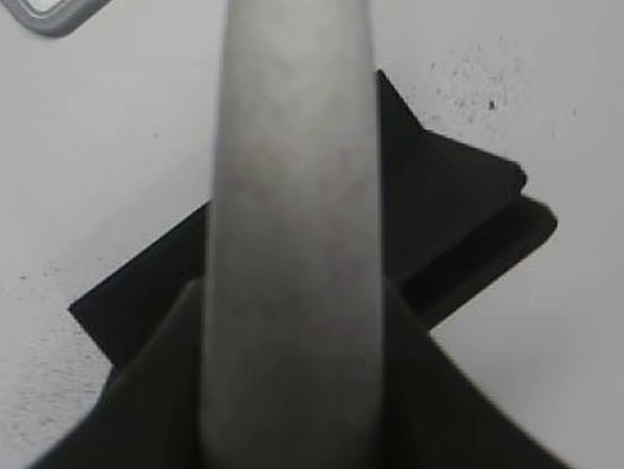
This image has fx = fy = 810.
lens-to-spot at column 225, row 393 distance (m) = 0.090
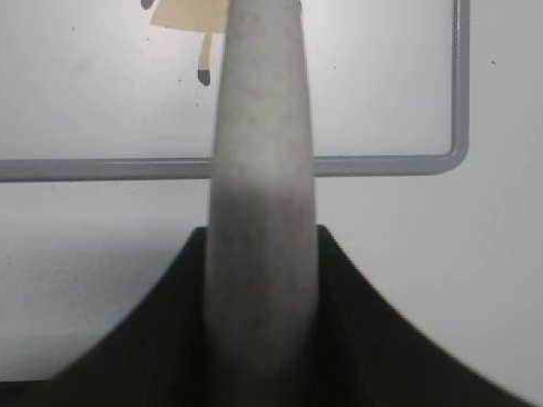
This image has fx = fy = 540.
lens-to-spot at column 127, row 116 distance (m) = 0.225
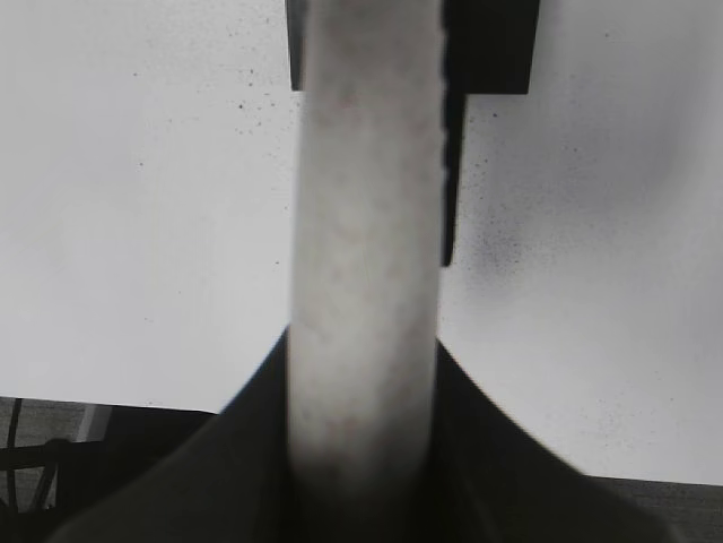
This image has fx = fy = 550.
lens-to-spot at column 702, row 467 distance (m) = 0.266
